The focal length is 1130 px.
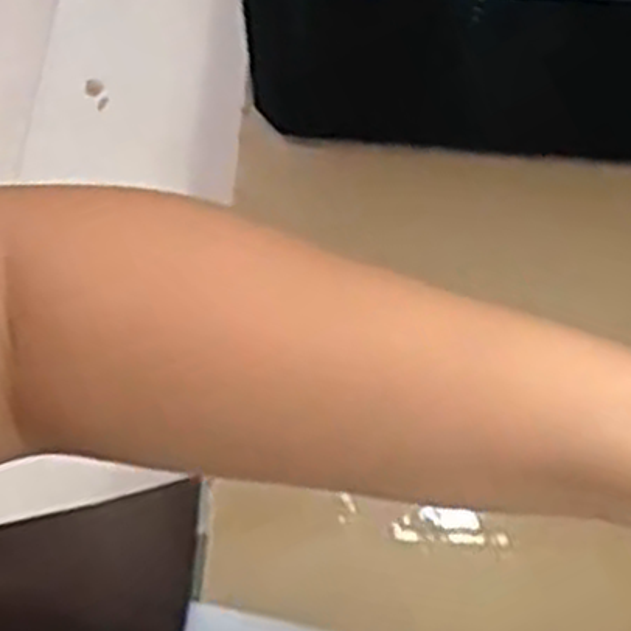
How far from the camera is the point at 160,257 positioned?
0.343 meters

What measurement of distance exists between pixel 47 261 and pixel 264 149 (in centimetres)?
28.7

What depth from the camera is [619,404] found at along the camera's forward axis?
0.286m

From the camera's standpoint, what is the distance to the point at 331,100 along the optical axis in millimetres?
568

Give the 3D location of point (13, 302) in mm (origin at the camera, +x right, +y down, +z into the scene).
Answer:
(-91, -5, 352)

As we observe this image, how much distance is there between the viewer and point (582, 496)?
0.300m

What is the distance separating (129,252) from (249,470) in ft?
0.258

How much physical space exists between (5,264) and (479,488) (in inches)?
6.12

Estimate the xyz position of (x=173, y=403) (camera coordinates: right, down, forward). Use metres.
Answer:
(-0.043, 0.026, 0.362)

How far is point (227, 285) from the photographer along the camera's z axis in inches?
13.14

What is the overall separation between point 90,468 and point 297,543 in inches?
8.46

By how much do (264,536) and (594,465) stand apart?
0.288 m

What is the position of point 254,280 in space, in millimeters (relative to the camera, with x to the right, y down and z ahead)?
(-17, -11, 330)

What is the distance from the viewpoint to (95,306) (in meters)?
0.351

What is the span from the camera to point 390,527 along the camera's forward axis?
0.559 m

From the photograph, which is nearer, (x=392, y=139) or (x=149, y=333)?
(x=149, y=333)

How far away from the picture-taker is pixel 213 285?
0.336 metres

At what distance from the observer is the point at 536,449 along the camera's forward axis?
0.971 feet

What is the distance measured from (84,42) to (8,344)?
4.129 ft
